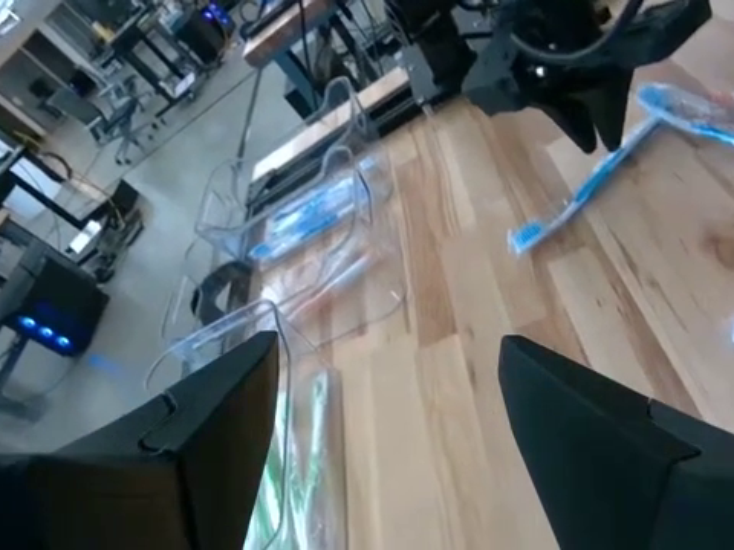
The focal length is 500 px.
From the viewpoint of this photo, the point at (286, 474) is 0.429 m away.
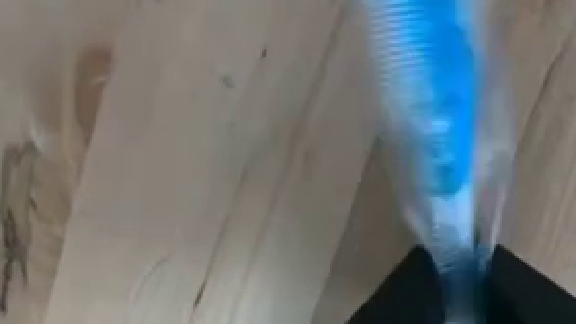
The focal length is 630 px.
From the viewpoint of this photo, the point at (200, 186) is 0.097 m away.
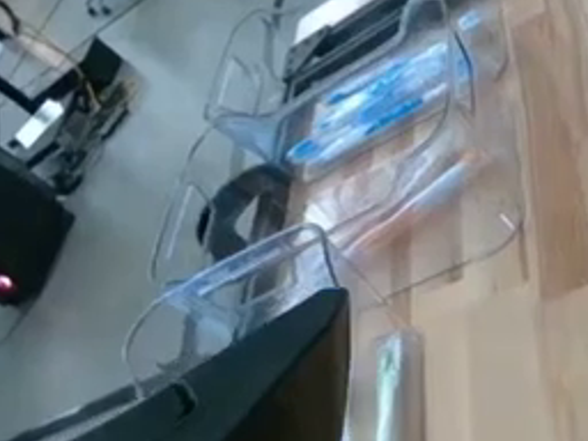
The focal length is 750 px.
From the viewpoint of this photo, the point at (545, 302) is 0.423 m away.
